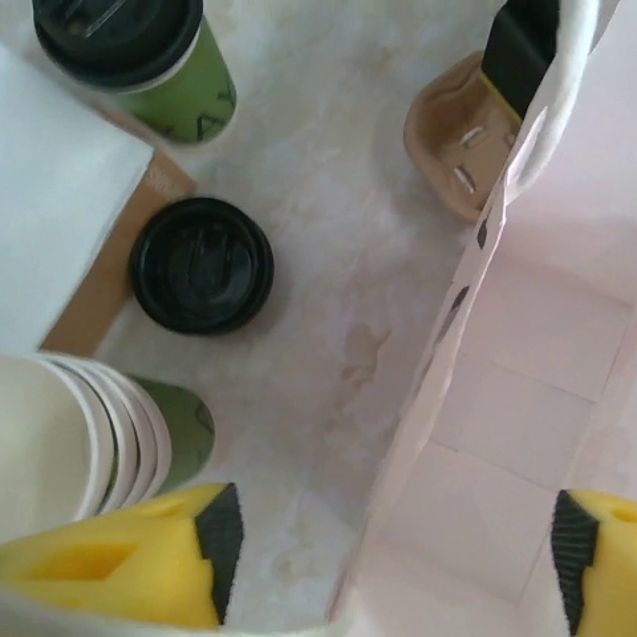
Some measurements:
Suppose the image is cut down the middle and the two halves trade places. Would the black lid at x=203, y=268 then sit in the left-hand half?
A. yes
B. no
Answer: B
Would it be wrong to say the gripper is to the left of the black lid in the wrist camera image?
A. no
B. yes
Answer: B
